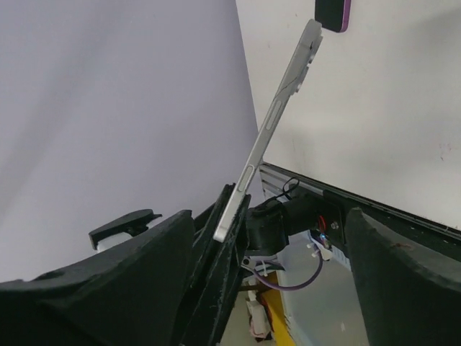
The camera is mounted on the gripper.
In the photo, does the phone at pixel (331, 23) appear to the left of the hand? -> nope
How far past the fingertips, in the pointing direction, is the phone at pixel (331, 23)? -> 32.1 cm
